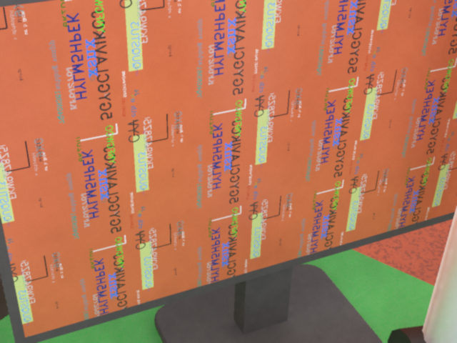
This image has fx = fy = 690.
### If you stretched a string from point column 173, row 325 straight to point column 221, row 296, how long would it be in centimeters?
6.9 cm.

### what depth is point column 318, row 128 at
Answer in centimeters.
62.7 cm.

### Say how much deeper point column 221, row 296 sits than point column 52, row 51. Answer in centimeters.
31.9 cm.

### I wonder if point column 138, row 258 is further away from the camera than point column 173, row 325. Answer yes or no.
No.

